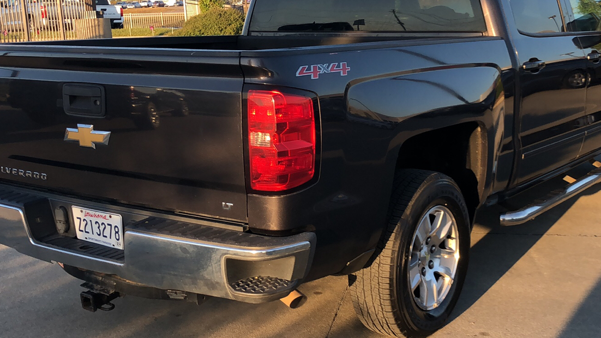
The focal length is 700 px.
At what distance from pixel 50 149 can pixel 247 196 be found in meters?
1.08

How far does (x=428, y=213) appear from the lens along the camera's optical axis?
3453 mm

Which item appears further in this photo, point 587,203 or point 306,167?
point 587,203

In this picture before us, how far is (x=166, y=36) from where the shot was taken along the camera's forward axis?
188 inches

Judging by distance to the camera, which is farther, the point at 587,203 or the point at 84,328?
the point at 587,203

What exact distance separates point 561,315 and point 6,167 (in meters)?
2.94

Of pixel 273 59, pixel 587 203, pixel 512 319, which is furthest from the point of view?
pixel 587 203

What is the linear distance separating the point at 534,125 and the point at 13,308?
3208 millimetres

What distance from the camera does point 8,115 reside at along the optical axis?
337cm

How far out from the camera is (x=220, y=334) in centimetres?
366

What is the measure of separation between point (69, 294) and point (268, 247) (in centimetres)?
209

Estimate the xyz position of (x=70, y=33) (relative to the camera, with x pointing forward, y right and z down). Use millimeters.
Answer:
(14591, -4683, -2767)

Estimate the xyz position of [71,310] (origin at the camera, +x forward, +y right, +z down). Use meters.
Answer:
(4.01, -1.27, 0.79)

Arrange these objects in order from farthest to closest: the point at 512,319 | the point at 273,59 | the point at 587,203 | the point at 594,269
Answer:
1. the point at 587,203
2. the point at 594,269
3. the point at 512,319
4. the point at 273,59

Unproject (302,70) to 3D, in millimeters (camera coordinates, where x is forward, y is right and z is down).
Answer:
(2674, 10, -379)

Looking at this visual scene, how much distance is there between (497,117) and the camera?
3.76m

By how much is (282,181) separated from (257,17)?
102 inches

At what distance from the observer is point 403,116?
3.09 meters

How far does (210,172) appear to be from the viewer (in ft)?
9.01

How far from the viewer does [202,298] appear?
3.02 m

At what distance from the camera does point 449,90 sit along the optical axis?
11.2 ft

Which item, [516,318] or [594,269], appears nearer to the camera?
[516,318]

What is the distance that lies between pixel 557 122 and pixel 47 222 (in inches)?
122
